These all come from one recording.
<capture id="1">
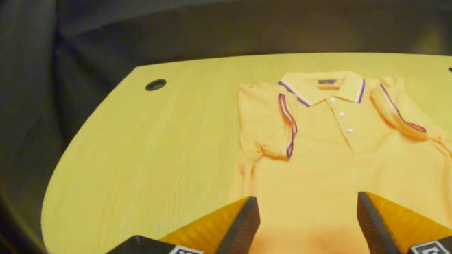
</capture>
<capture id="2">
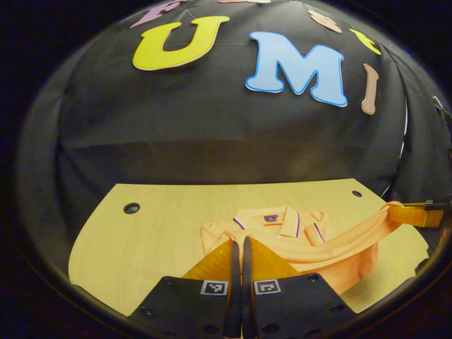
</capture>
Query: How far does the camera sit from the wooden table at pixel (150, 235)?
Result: Somewhere near 0.307 m.
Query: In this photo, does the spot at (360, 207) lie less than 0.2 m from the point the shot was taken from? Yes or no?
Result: no
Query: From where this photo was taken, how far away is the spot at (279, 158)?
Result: Roughly 0.519 m.
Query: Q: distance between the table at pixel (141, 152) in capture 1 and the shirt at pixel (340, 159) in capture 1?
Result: About 0.307 m apart.
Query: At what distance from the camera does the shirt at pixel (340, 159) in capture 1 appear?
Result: That's 0.261 m.
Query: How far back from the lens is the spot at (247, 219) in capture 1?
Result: Around 0.127 m.
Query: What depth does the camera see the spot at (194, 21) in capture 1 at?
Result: Roughly 0.562 m from the viewpoint.
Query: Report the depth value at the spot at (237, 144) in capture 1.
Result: Looks like 0.330 m.
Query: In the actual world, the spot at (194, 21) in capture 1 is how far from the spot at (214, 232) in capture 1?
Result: Looks like 0.609 m.
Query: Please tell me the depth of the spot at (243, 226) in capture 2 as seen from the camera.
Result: Its depth is about 0.341 m.
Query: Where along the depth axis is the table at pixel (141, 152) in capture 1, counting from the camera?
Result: I'd say 0.351 m.
